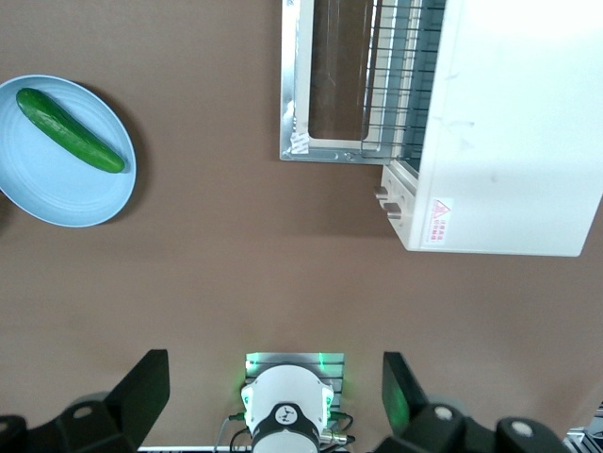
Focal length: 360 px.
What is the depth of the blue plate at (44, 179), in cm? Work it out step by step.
Physical size ≈ 22.2 cm
Opposite edges: (67, 80), (67, 226)
Size in the image = 226 − 80 = 146 px
Distance = focal length × physical size / size in the image = 360 × 22.2 / 146 = 54.7 cm
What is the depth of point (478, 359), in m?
0.734
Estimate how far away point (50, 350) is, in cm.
70.0
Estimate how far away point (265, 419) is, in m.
0.647
